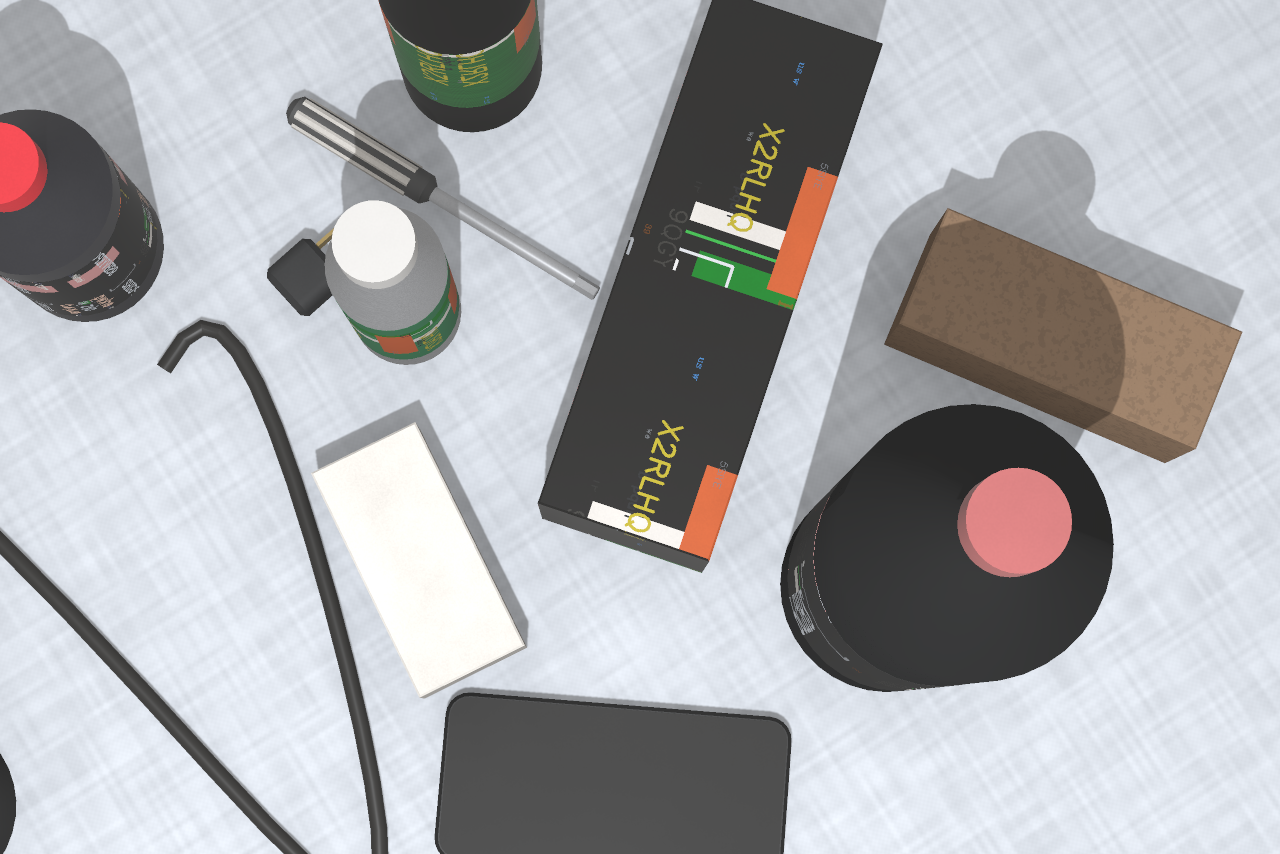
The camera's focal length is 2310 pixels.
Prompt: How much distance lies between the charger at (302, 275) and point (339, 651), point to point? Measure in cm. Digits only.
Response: 15.6

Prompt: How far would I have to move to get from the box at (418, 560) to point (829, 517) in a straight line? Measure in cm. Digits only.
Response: 22.5

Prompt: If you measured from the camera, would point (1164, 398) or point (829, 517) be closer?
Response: point (829, 517)

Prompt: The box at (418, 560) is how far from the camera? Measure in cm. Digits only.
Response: 93.0

